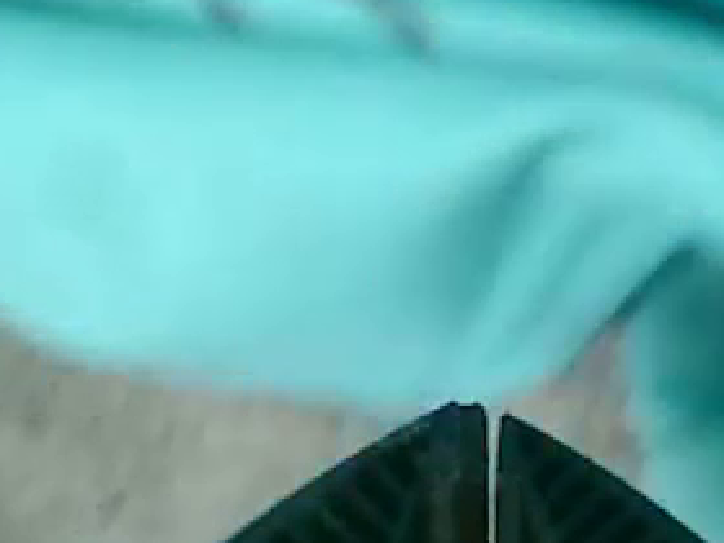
How much distance lies between the surface at (x=407, y=469) and the surface at (x=244, y=404), point to point (centimetres)? Return JSON.
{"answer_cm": 8.0}
How far away from the viewer does the surface at (x=407, y=469) sit (centimetres)? Return JSON.
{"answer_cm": 12.0}
depth from camera for the surface at (x=583, y=526)
(Unit: centimetres) Return JSON.
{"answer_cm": 11.0}
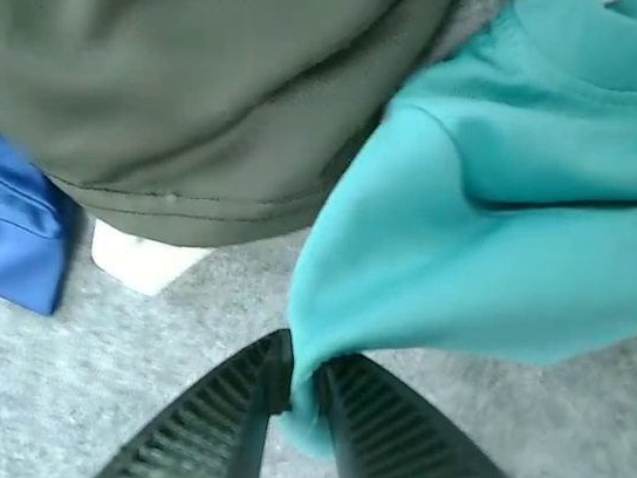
How much distance lies between the surface at (x=409, y=420) and the surface at (x=454, y=43), point to point (centimetres)? Return JSON.
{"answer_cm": 11.8}
How far away from the viewer does the surface at (x=312, y=328) sit (centimetres)? Return JSON.
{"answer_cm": 12.9}
depth from camera for the surface at (x=254, y=101)
(Unit: centimetres) Return JSON.
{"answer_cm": 14.9}
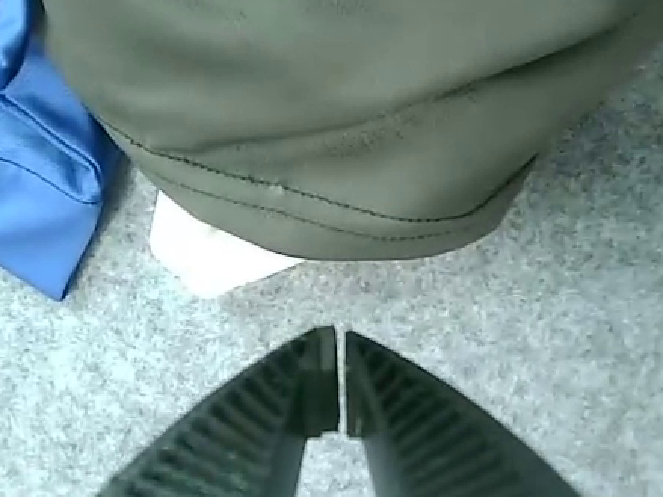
How much distance lies between the surface at (x=127, y=295) and the surface at (x=275, y=426), point to point (centimetres)? Return JSON.
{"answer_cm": 12.6}
How far away from the viewer does the surface at (x=364, y=111) sit (centimetres)? Return JSON.
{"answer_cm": 15.1}
depth from camera for the surface at (x=496, y=215)
(Unit: centimetres) Return JSON.
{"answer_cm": 17.3}
